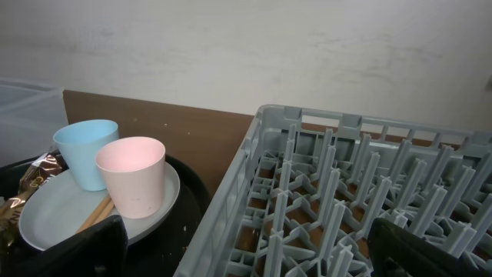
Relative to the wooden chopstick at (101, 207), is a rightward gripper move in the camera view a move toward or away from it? away from
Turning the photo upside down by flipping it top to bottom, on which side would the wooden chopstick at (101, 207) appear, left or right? left
